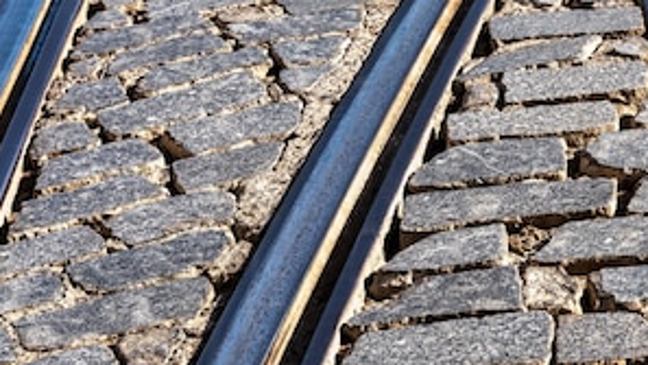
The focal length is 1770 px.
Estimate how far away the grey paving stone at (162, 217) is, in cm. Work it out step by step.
Opposite edges: (107, 230), (236, 200)
True size ≈ 26.0 cm
Apparent size = √((236 - 107)² + (230 - 200)²) = 132 px
Depth = focal length × true size / apparent size = 1770 × 26.0 / 132 = 348.6 cm
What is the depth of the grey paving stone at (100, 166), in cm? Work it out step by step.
Opposite edges: (37, 175), (164, 158)
True size ≈ 26.9 cm
Apparent size = √((164 - 37)² + (175 - 158)²) = 128 px
Depth = focal length × true size / apparent size = 1770 × 26.9 / 128 = 372.0 cm
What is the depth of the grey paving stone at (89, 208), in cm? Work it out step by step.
Opposite edges: (10, 223), (164, 186)
True size ≈ 31.8 cm
Apparent size = √((164 - 10)² + (223 - 186)²) = 158 px
Depth = focal length × true size / apparent size = 1770 × 31.8 / 158 = 356.2 cm
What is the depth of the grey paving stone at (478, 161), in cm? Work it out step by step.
Opposite edges: (413, 174), (567, 160)
True size ≈ 31.0 cm
Apparent size = √((567 - 413)² + (174 - 160)²) = 155 px
Depth = focal length × true size / apparent size = 1770 × 31.0 / 155 = 354.0 cm
